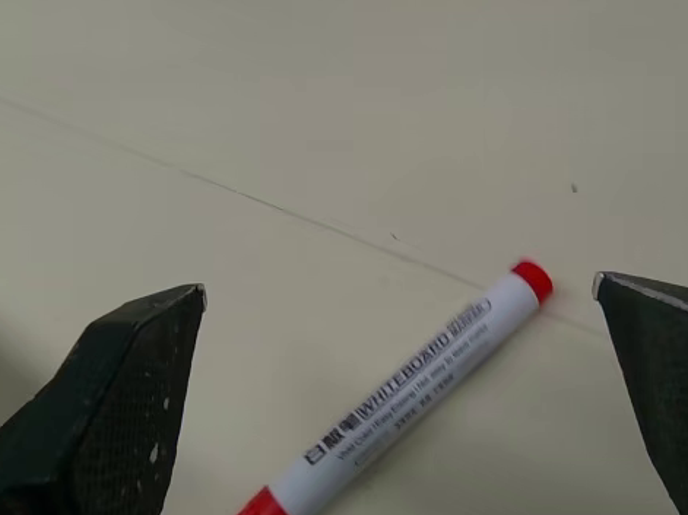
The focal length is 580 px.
### Range to the surface at x=330, y=248? Use a full sentence.
The distance from the camera to the surface at x=330, y=248 comes out to 216 mm.

### Range to the surface at x=351, y=410? Use a full sentence.
The distance from the camera to the surface at x=351, y=410 comes out to 181 mm.

### Range to the surface at x=263, y=181? Use a full sentence.
The distance from the camera to the surface at x=263, y=181 comes out to 240 mm.

### Range to the surface at x=57, y=412? Use a full sentence.
The distance from the camera to the surface at x=57, y=412 comes out to 61 mm.

### Range to the surface at x=360, y=496? Use a full sentence.
The distance from the camera to the surface at x=360, y=496 comes out to 168 mm.

### Range to the surface at x=27, y=123? Use a full sentence.
The distance from the camera to the surface at x=27, y=123 comes out to 297 mm.

### camera to the red marker at x=398, y=415 distance pls
Use a full sentence.
The distance from the camera to the red marker at x=398, y=415 comes out to 166 mm.

